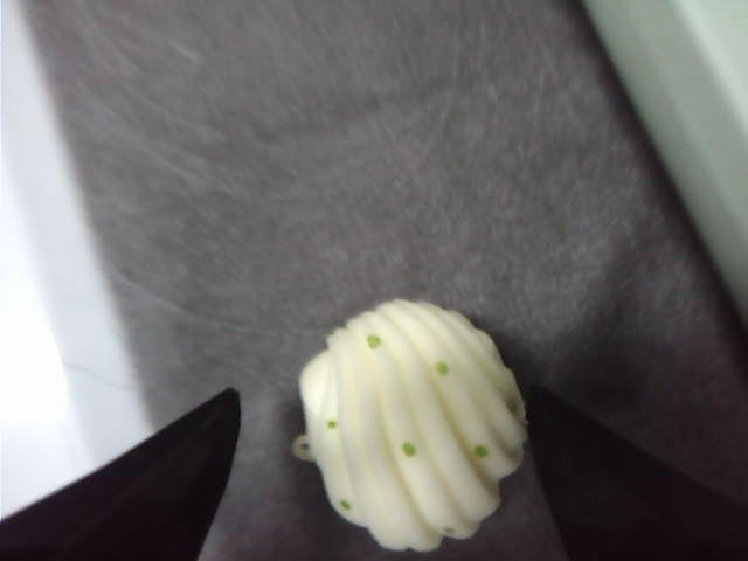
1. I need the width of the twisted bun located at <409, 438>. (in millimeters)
My estimate is 49 mm.
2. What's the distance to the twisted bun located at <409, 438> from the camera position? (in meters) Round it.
0.11 m, roughly.
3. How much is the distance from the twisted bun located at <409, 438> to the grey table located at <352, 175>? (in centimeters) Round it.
8 cm or so.
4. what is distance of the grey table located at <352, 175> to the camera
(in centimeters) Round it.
I'd say 16 cm.
